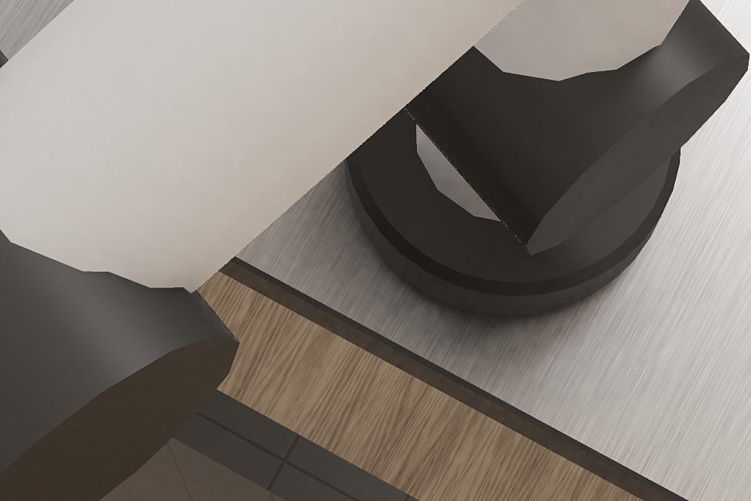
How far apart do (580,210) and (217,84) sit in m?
0.22

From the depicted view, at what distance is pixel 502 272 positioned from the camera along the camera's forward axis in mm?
720

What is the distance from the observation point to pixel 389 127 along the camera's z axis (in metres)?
0.73

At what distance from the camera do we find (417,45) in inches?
18.18

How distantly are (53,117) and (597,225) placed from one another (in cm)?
30.7

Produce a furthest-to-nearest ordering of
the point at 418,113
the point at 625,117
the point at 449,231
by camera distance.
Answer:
1. the point at 449,231
2. the point at 418,113
3. the point at 625,117

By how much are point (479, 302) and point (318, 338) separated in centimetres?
72.0

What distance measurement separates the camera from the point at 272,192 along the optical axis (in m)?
0.47

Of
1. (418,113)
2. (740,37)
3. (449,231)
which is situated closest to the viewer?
(418,113)

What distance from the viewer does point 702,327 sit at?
0.75 metres

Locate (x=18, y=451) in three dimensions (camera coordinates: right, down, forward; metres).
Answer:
(-0.080, 0.045, 0.447)

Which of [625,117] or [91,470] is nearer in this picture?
[91,470]

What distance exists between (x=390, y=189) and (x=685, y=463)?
0.15m

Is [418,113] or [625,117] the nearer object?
[625,117]

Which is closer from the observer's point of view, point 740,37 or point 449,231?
point 449,231

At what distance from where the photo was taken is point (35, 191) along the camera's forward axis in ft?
1.52

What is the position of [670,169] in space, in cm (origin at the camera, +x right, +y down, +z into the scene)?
(10.8, -3.0, 73.3)

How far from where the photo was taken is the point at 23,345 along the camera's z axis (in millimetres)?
453

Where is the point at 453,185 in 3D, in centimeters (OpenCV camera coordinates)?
(2.8, -2.3, 71.3)

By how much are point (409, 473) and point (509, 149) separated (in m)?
0.83

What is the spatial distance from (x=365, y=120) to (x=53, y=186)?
0.245ft

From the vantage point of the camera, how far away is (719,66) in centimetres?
61.4

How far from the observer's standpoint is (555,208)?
2.031 ft
